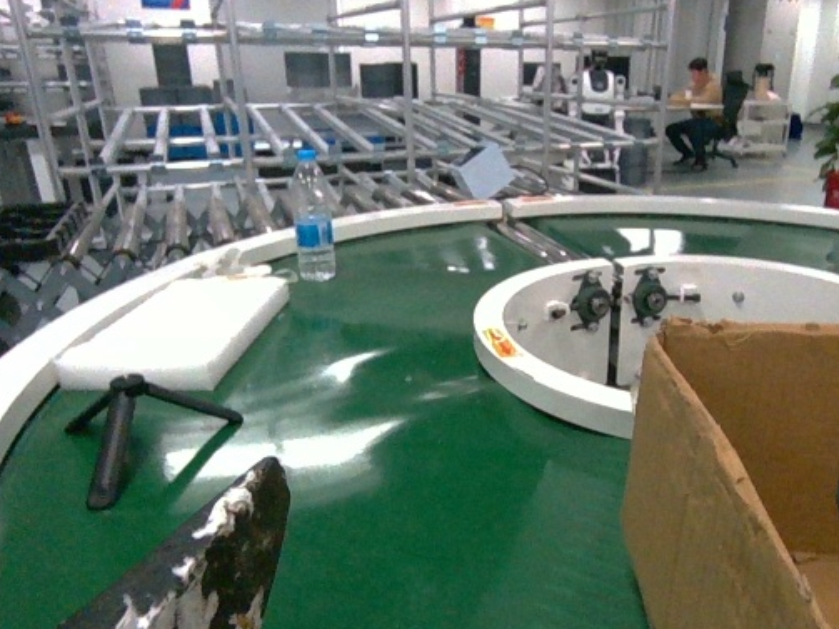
To bring the fingertips to the dark green conveyor, the gripper must move 4.8 cm to the left, 35.4 cm down and 26.9 cm forward.
The separation between the fingertips and the cardboard box seen at (764, 614) measures 19.7 cm.
